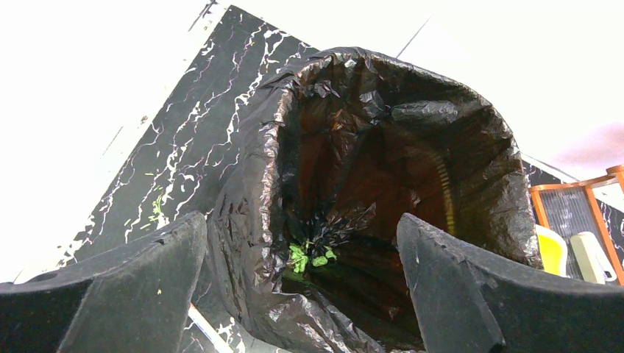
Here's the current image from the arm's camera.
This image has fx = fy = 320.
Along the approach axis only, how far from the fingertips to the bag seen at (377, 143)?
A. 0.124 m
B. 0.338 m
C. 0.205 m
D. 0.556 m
C
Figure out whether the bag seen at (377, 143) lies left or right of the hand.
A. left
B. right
B
